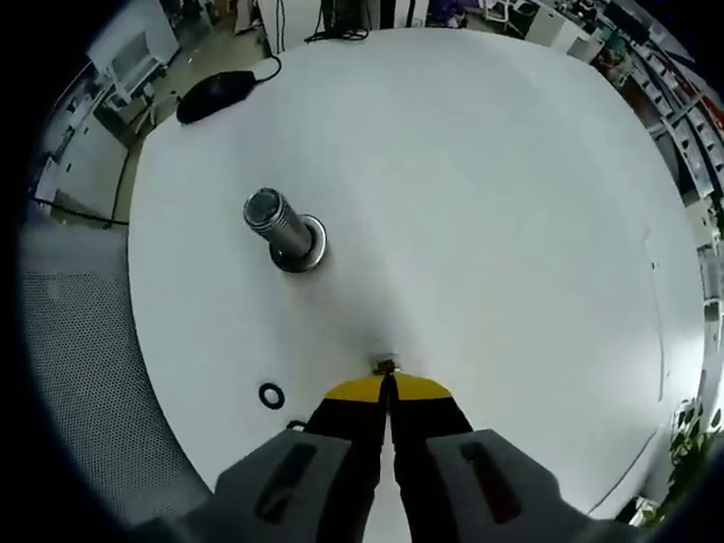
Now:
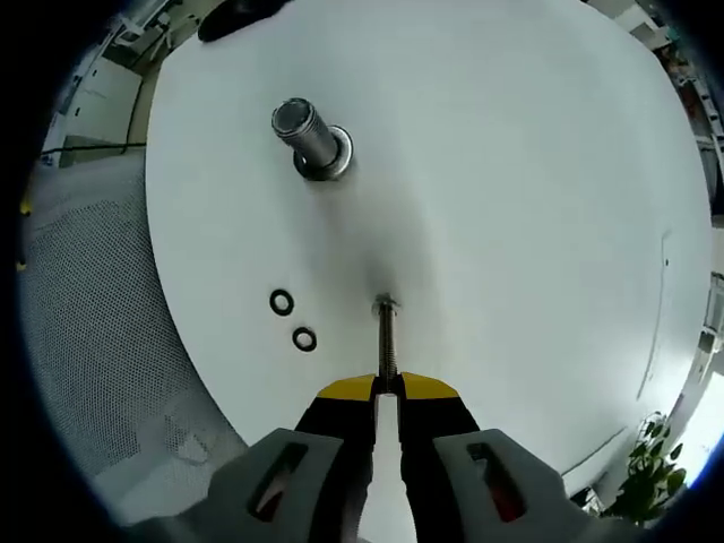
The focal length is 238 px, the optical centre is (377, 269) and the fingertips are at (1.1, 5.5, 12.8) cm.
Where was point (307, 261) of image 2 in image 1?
[290, 352]
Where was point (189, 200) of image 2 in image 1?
[173, 293]
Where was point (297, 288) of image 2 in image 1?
[284, 380]
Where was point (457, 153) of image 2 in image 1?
[425, 221]
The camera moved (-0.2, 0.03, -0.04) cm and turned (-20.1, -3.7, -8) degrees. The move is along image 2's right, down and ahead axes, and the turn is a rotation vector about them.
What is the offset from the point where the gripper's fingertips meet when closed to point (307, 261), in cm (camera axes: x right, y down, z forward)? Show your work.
In image 1: (290, 352)
Lens distortion: small
Corrected for the turn = (290, 352) rotated by (20.1, 3.7, 8) degrees = (306, 254)
Shift in y = 254 - 261 = -7 px, too small to triangulate
Depth ~ 15.4 cm
Right of the camera ~ -4.7 cm
Down from the camera ~ -0.5 cm
From the fingertips = (right, down, depth) - fingertips = (-4.7, -0.5, 15.4) - (1.1, 5.5, 12.8) = (-5.8, -6.0, 2.6) cm
Between the fingers? no
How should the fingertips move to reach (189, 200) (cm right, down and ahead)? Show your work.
In image 1: (173, 293)
Lens distortion: too large to triangulate
Depth ~ 14.8 cm
Right of the camera ~ -16.0 cm
Down from the camera ~ -5.8 cm
From the fingertips = (right, down, depth) - fingertips = (-16.0, -5.8, 14.8) - (1.1, 5.5, 12.8) = (-17.1, -11.3, 2.0) cm
Between the fingers? no
